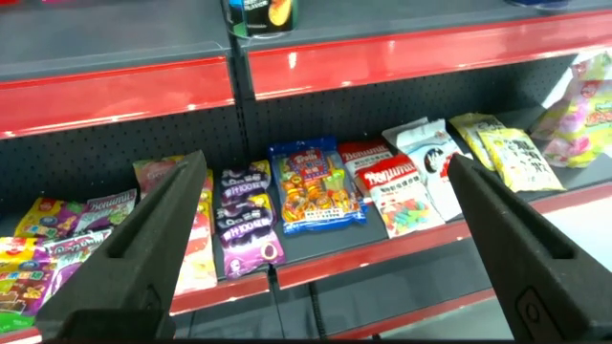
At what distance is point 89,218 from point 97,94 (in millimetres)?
510

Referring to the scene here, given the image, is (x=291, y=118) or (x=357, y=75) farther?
(x=291, y=118)

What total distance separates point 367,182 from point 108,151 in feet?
1.854

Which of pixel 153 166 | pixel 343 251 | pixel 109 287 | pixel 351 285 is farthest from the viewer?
pixel 351 285

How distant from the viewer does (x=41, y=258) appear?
60.8 centimetres

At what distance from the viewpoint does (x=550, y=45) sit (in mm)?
329

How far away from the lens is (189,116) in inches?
25.88

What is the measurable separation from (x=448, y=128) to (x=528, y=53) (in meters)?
0.544

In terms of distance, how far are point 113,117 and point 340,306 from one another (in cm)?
86.1

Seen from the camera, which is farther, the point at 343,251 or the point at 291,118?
the point at 291,118

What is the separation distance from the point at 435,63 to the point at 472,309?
3.363 ft

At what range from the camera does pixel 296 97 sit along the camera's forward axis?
2.265ft

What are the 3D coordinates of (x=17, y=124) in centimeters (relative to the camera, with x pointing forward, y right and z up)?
(24.8, -23.1, 4.1)

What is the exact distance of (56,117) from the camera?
0.825 ft

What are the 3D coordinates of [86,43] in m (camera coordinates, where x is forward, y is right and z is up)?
(0.272, -0.193, 0.117)

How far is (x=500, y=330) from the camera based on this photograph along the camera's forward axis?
3.327 ft

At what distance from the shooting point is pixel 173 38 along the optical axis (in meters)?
0.278

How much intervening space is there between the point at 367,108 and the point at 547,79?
0.545 metres

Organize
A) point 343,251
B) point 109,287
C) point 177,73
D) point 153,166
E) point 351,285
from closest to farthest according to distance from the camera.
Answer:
point 109,287 < point 177,73 < point 343,251 < point 153,166 < point 351,285

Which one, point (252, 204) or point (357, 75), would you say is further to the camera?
point (252, 204)

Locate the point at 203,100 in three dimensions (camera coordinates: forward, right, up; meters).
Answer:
(0.267, -0.088, 0.065)

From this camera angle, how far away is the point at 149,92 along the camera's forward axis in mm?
257

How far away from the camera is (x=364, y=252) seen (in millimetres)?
619
